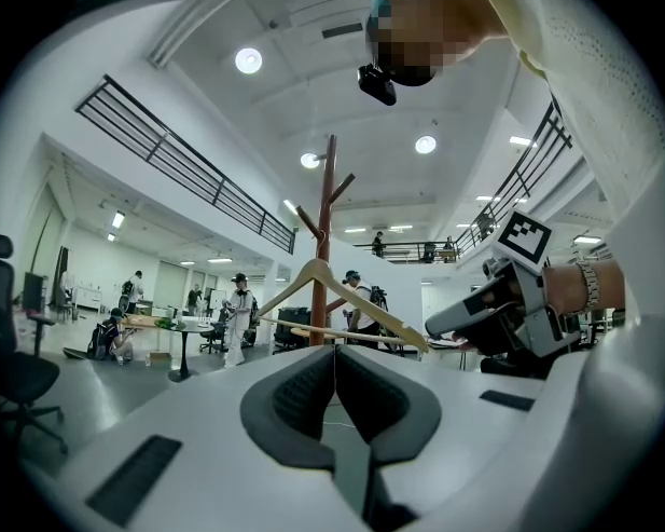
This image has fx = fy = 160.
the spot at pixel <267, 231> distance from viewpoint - 4.9 metres
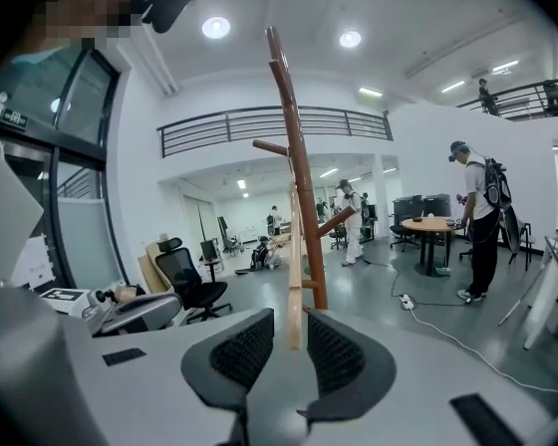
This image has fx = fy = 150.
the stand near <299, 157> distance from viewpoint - 0.3 metres
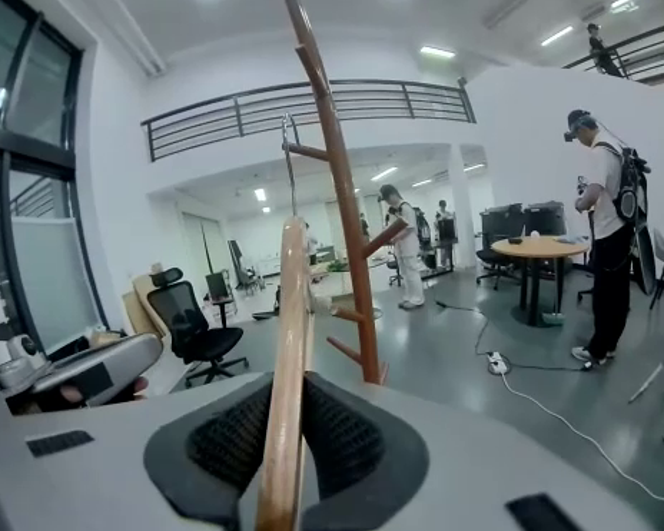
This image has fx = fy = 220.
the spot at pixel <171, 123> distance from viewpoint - 2.6 metres
